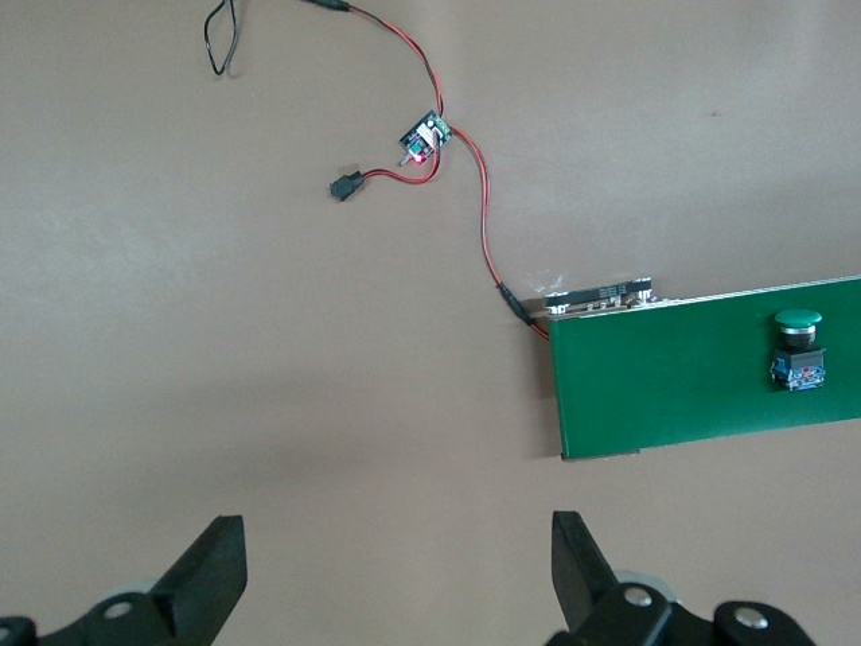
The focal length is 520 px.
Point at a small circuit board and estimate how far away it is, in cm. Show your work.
Pixel: (432, 131)
Endpoints: (401, 160), (443, 121)
Size in the image = sqrt((443 - 401)^2 + (160 - 121)^2) = 57 px
Real size: about 6.2 cm
Depth = focal length * real size / size in the image = 520 * 6.2 / 57 = 56.6 cm
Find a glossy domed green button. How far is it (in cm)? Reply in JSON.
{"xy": [797, 319], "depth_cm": 51.9}
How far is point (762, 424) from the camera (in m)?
0.541
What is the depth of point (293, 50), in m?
0.565
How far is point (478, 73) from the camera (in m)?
0.568
